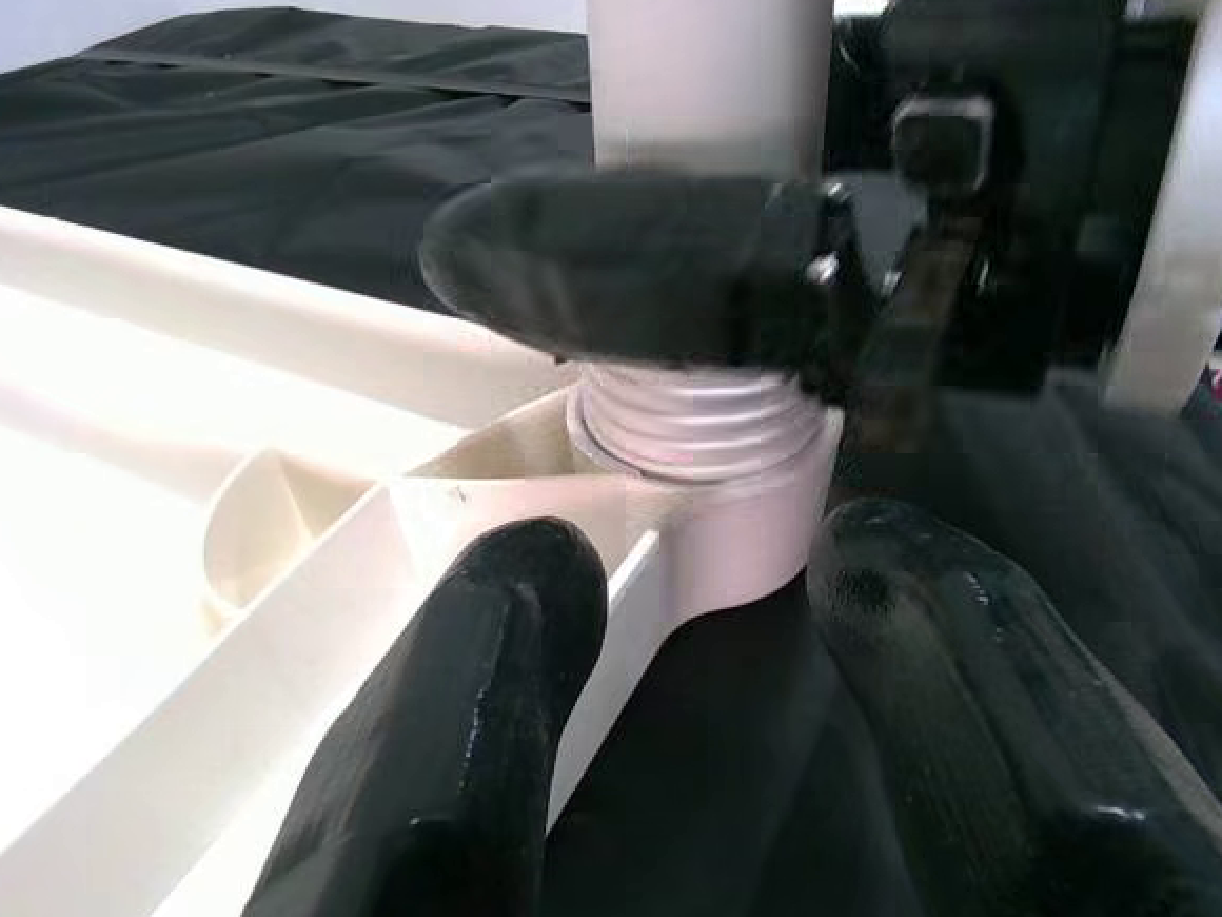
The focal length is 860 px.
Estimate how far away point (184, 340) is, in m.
0.22
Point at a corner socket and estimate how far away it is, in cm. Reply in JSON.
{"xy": [721, 477], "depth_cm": 14.6}
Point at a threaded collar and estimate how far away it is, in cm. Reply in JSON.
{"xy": [690, 414], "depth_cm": 13.9}
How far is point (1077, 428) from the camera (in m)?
0.21
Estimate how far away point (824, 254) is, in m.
0.10
